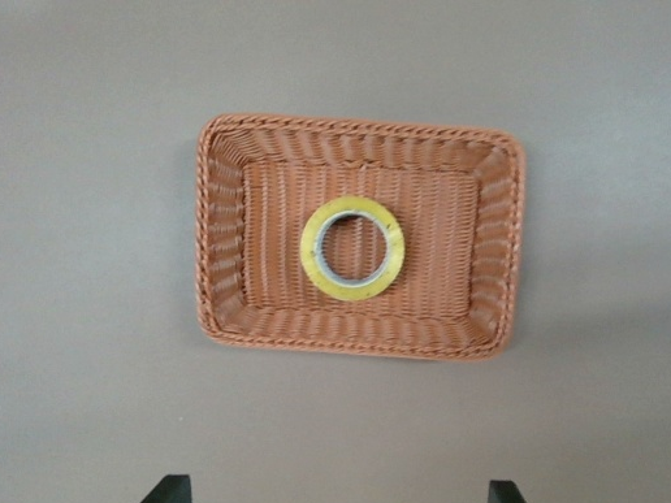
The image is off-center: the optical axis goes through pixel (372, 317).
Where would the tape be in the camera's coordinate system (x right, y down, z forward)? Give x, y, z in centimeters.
(-2.7, -11.9, 54.3)
